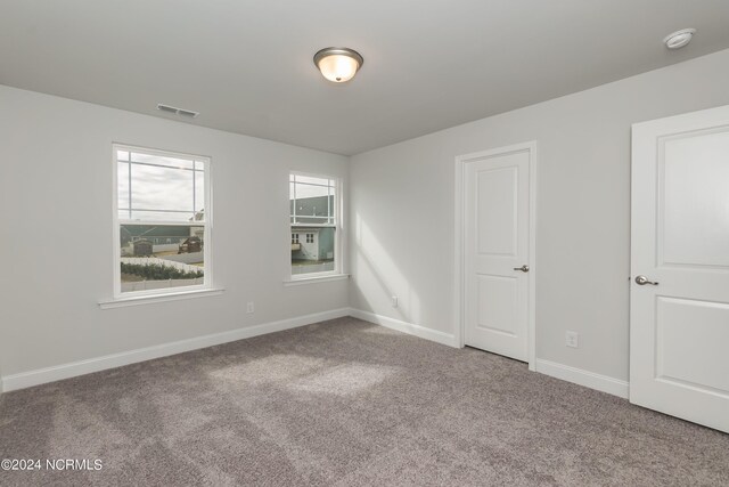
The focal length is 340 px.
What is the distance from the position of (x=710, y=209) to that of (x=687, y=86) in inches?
34.5

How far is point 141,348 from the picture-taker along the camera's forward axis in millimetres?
3418

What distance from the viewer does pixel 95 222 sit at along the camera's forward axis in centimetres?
316

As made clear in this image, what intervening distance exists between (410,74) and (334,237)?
2997mm

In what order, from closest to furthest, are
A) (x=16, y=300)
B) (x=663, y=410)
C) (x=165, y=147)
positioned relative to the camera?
(x=663, y=410) < (x=16, y=300) < (x=165, y=147)

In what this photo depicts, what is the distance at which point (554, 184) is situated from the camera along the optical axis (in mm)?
3045

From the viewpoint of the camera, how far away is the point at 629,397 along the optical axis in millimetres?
2580

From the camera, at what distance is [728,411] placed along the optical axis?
215 cm

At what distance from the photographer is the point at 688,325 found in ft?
7.55

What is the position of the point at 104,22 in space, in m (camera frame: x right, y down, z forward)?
(-1.46, -1.24, 1.92)

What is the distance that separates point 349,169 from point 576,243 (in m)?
3.28

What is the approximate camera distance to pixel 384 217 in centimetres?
466

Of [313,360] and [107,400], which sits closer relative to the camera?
[107,400]

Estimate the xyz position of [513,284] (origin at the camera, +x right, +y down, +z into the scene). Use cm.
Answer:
(149, 41, 344)

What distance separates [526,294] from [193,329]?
11.5ft

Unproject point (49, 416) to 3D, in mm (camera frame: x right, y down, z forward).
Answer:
(-2182, 1200, 2377)

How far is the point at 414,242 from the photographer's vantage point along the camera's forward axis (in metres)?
4.28

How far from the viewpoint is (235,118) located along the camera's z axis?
3492mm

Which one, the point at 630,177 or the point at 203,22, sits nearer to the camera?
the point at 203,22

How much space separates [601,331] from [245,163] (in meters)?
3.98

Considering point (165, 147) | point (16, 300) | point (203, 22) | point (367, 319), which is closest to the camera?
point (203, 22)

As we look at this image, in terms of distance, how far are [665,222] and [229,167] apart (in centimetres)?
406

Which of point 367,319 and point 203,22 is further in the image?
point 367,319
